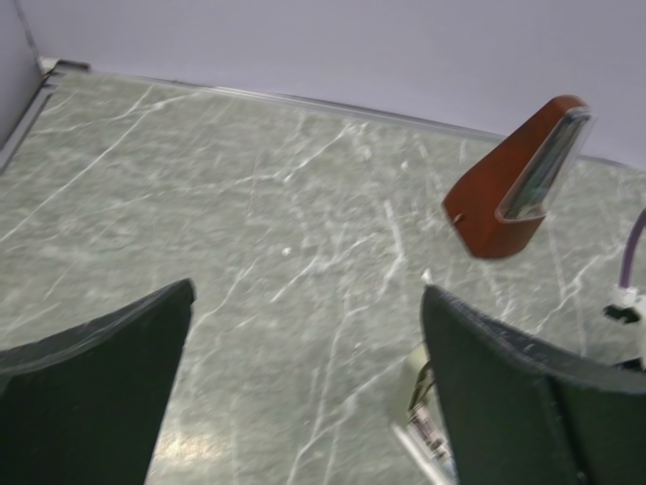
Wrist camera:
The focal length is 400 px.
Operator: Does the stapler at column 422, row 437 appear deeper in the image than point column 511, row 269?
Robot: No
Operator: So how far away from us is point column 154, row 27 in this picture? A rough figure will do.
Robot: 553 millimetres
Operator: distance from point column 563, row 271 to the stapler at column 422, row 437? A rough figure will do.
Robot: 346 millimetres
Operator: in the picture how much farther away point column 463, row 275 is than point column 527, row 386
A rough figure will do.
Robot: 436 millimetres
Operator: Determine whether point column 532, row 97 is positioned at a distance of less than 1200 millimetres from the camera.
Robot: Yes
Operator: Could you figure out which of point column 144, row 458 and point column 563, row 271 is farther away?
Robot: Point column 563, row 271
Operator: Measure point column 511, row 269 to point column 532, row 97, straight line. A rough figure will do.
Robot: 330 millimetres
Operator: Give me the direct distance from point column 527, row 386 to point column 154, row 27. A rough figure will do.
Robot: 645 millimetres
